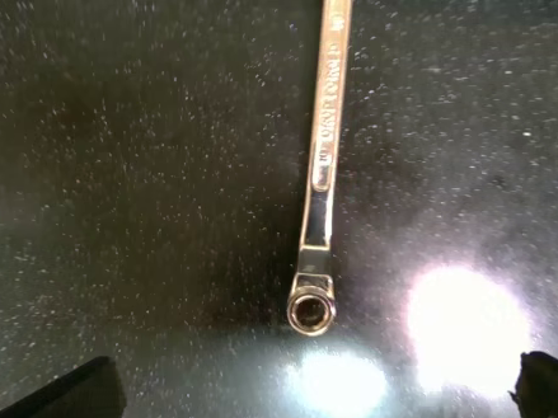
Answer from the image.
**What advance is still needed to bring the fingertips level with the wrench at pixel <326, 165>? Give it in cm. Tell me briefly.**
It's 9.6 centimeters.

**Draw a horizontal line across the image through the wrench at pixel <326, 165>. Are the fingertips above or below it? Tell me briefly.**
In the image, the fingertips are below the wrench at pixel <326, 165>.

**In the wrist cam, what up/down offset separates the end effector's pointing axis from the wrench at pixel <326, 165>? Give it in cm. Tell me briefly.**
2.2 centimeters up.

